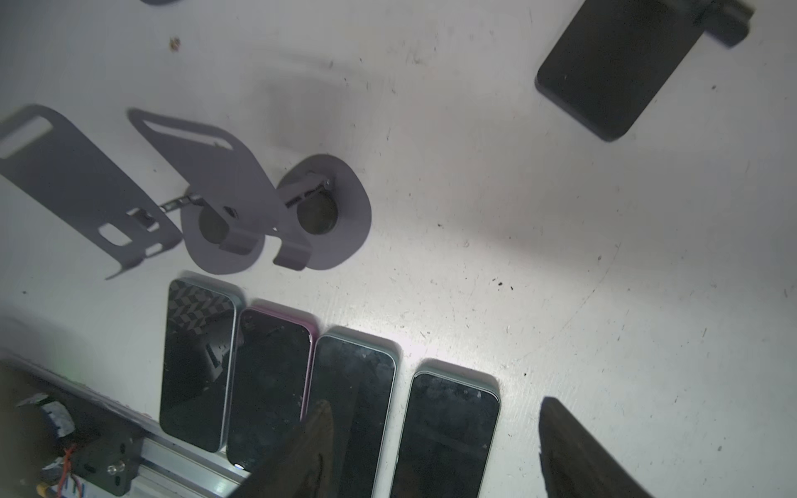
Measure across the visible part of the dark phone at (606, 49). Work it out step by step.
Actual size ≈ 7.0 cm
Endpoints: (571, 22), (659, 89)
Size in the image = √((659 - 571)² + (89 - 22)²) = 111 px
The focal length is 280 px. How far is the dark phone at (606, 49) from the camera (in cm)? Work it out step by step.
Distance from the camera = focal length × actual size / size in the image = 280 × 7.0 / 111 = 17.7 cm
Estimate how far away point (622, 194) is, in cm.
19.5
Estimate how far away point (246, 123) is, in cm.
23.2
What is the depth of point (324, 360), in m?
0.227
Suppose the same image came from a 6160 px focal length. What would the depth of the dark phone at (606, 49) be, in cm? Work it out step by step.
Distance from the camera = focal length × actual size / size in the image = 6160 × 7.0 / 111 = 388.5 cm
